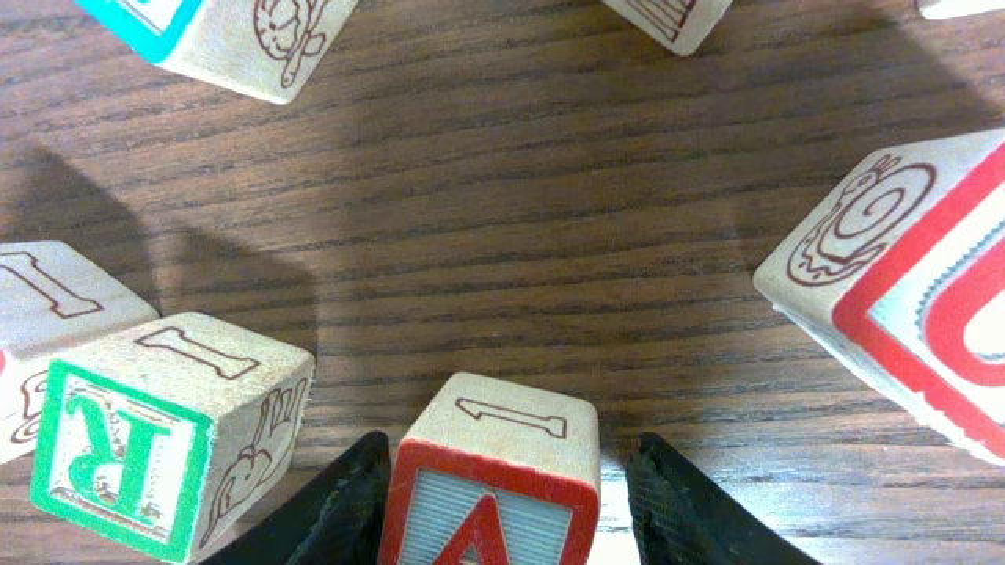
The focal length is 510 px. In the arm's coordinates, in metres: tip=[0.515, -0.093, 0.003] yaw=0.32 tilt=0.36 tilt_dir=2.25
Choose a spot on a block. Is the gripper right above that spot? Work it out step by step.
Block: at (493, 501)
Spot straight below the gripper: (501, 463)
Gap right in the picture ≈ 0.003 m
Gap up in the picture ≈ 0.006 m (measured parallel to the ground, though from here the point appears below the landing spot)
Picture right, in the arm's axes = (cos(yaw), sin(yaw)) = (cos(0.32), sin(0.32)) = (0.949, 0.315)
Picture up, in the arm's axes = (-sin(yaw), cos(yaw)) = (-0.315, 0.949)
Move = gap right × picture right + gap up × picture up = 0.003 × (0.949, 0.315) + 0.006 × (-0.315, 0.949) = (0.001, 0.007) m
New position = tip + move = (0.515, -0.093) + (0.001, 0.007) = (0.516, -0.086) m
Length of the move = √(0.001² + 0.007²) = 0.007 m
Lined up (within 0.02 m)? 0.007 < 0.02, so yes
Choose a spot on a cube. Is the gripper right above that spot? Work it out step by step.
Cube: at (884, 273)
Spot straight below the gripper: (501, 463)
Gap right in the picture ≈ 0.050 m
Gap up in the picture ≈ 0.038 m
Picture right, in the arm's axes = (cos(yaw), sin(yaw)) = (cos(0.32), sin(0.32)) = (0.949, 0.315)
Picture up, in the arm's axes = (-sin(yaw), cos(yaw)) = (-0.315, 0.949)
Move = gap right × picture right + gap up × picture up = 0.050 × (0.949, 0.315) + 0.038 × (-0.315, 0.949) = (0.035, 0.052) m
New position = tip + move = (0.515, -0.093) + (0.035, 0.052) = (0.550, -0.041) m
Length of the move = √(0.035² + 0.052²) = 0.063 m
Lined up (within 0.02 m)? 0.063 ≥ 0.02, so no
